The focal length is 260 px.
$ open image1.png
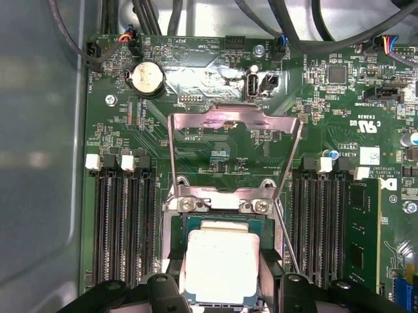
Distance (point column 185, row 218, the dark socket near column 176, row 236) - 1.4 centimetres
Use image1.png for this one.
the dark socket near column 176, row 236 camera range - 16.5 centimetres
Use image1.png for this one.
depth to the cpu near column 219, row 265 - 15.3 centimetres
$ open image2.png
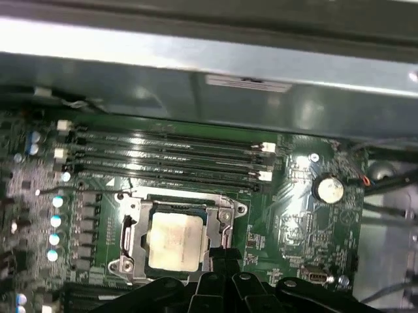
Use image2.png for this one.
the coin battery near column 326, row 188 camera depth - 19.9 centimetres
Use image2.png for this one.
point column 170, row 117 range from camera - 19.3 centimetres
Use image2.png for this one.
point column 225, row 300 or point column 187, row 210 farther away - point column 187, row 210
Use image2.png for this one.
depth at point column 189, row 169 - 20.2 centimetres
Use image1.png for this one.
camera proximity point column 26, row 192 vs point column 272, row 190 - point column 26, row 192
